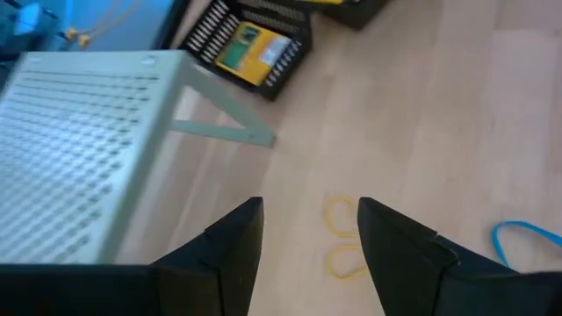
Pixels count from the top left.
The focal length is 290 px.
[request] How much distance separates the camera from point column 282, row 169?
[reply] about 0.308 metres
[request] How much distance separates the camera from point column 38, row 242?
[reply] about 0.190 metres
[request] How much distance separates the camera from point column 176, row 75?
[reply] about 0.192 metres
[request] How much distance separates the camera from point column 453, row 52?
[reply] about 0.274 metres
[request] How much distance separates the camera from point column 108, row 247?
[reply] about 0.170 metres
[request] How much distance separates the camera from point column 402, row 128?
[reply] about 0.271 metres
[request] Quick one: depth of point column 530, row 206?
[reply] about 0.214 metres
